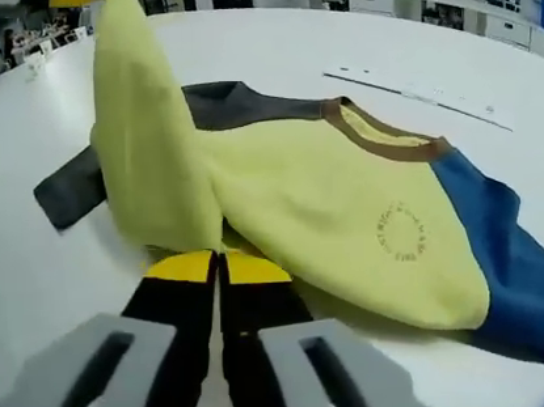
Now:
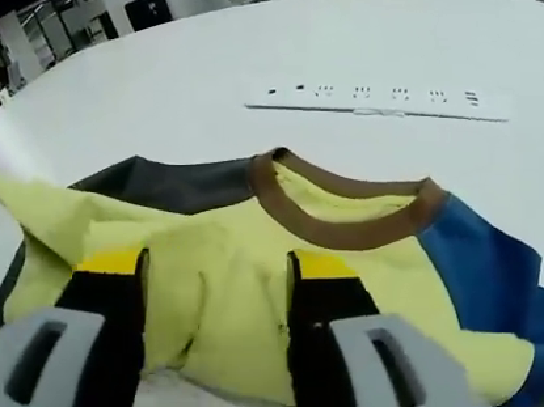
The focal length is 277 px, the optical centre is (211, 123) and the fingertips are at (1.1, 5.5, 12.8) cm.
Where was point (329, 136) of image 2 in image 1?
[380, 103]
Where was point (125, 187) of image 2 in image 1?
[225, 97]
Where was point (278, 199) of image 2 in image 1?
[340, 123]
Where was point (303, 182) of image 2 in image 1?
[358, 119]
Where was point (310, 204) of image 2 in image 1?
[361, 130]
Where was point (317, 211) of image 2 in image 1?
[365, 135]
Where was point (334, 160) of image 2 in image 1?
[381, 115]
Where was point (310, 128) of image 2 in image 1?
[367, 96]
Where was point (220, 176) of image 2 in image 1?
[299, 105]
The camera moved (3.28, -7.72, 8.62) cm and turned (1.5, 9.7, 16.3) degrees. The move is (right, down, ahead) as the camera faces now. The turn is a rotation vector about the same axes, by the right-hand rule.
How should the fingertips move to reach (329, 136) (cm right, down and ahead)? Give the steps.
In image 1: (380, 103)
Lens distortion: too large to triangulate
Depth: about 23.1 cm
Right of the camera: about 10.5 cm
Down from the camera: about 1.2 cm
Offset = (right, down, depth) - fingertips = (10.5, 1.2, 23.1) - (1.1, 5.5, 12.8) = (9.4, -4.3, 10.3) cm
Between the fingers? no
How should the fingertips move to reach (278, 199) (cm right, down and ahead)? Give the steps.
In image 1: (340, 123)
Lens distortion: too large to triangulate
Depth: about 18.6 cm
Right of the camera: about 4.7 cm
Down from the camera: about 5.4 cm
Offset = (right, down, depth) - fingertips = (4.7, 5.4, 18.6) - (1.1, 5.5, 12.8) = (3.6, -0.1, 5.8) cm
Between the fingers? no
